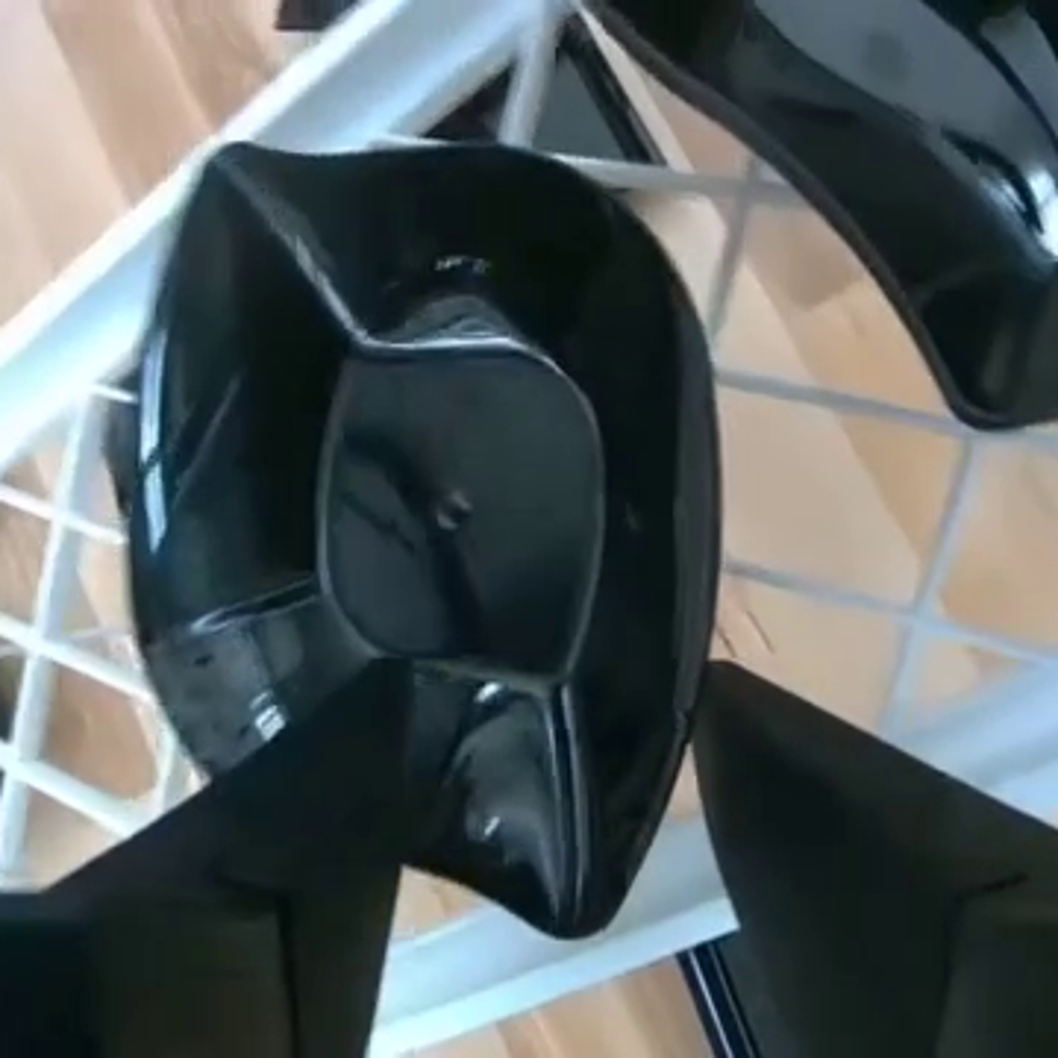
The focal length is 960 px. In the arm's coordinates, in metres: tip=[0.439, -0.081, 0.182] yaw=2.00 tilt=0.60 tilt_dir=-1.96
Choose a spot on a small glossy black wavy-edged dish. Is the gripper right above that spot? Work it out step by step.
Small glossy black wavy-edged dish: pixel (415, 636)
Where the gripper would land: (558, 695)
Error right in the image ≈ -0.015 m
Error up in the image ≈ 0.007 m
Image right, in the arm's axes = (cos(yaw), sin(yaw)) = (cos(2.00), sin(2.00)) = (-0.416, 0.909)
Image up, in the arm's axes = (-sin(yaw), cos(yaw)) = (-0.909, -0.416)
Move = error right · image right + error up · image up = -0.015 · (-0.416, 0.909) + 0.007 · (-0.909, -0.416) = (0.000, -0.017) m
Goal = tip + move = (0.439, -0.081) + (0.000, -0.017) = (0.439, -0.098) m
Length of the move = √(0.000² + (-0.017)²) = 0.017 m
Lined up (within 0.02 m)? 0.017 < 0.02, so yes
